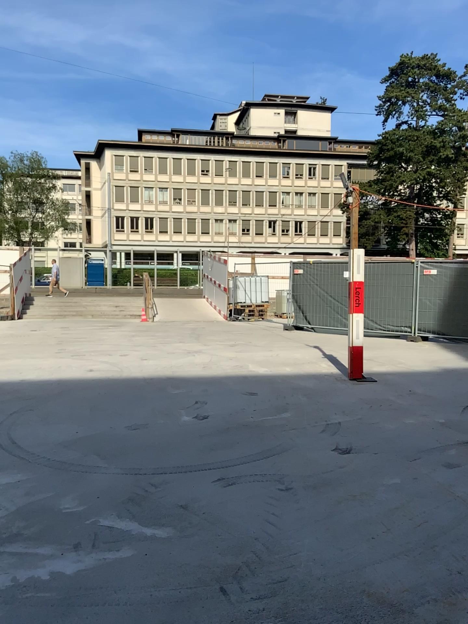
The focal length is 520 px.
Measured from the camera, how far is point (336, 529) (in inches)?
128

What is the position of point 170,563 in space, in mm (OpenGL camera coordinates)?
(-343, -1419, -2850)

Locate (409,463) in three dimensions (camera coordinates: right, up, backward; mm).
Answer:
(1482, -1326, -4348)

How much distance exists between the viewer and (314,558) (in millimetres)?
2910

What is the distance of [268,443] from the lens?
4.77 metres

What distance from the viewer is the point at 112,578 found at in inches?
106

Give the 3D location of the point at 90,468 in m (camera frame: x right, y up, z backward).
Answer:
(-1.15, -1.31, -4.17)

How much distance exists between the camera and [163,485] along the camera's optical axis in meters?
3.89

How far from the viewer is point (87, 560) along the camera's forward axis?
9.39ft

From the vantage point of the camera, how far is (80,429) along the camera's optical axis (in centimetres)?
496

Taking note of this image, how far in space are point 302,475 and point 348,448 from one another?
2.50ft

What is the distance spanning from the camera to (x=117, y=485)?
3.88m

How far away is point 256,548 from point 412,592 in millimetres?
870

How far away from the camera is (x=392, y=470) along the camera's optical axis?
4.20m
